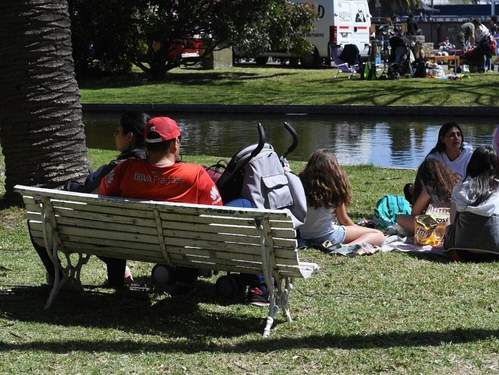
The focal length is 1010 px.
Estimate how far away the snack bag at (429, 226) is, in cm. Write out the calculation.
Edges: (431, 206), (431, 246)
True size ~ 29.4 cm
Size in pixels = 246 - 206 = 40 px
Distance from the camera = focal length * true size / size in pixels = 1010 * 29.4 / 40 = 742.4 cm
